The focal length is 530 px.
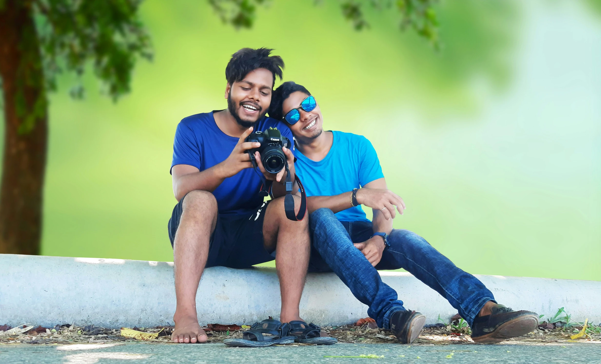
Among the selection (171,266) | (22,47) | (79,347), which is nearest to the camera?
(79,347)

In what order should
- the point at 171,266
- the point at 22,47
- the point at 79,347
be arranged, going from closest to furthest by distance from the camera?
the point at 79,347
the point at 171,266
the point at 22,47

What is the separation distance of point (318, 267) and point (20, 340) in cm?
133

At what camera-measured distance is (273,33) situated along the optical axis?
186 inches

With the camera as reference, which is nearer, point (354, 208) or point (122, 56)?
point (354, 208)

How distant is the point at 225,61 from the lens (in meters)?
4.66

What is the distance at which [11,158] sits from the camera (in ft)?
14.2

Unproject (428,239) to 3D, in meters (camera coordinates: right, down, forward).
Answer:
(1.17, 0.53, 4.79)

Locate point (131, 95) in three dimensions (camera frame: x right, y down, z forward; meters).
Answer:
(-1.45, -0.74, 4.51)

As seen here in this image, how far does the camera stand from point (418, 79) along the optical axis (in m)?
4.95

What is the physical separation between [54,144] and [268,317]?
9.56 ft

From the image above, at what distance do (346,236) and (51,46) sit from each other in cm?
349

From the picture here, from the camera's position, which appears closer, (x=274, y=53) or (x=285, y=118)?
(x=285, y=118)

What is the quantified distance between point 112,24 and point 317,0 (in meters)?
1.80

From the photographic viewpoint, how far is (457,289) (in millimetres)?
2062

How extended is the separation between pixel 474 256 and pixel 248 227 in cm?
306

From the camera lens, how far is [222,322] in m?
2.49

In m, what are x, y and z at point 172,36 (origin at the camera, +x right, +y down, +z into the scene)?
(-1.12, -1.28, 4.61)

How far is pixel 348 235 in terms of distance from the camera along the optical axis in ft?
7.46

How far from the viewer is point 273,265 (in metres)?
3.14

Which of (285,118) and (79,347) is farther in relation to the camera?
(285,118)

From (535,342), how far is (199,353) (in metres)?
1.42

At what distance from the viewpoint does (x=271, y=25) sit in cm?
471
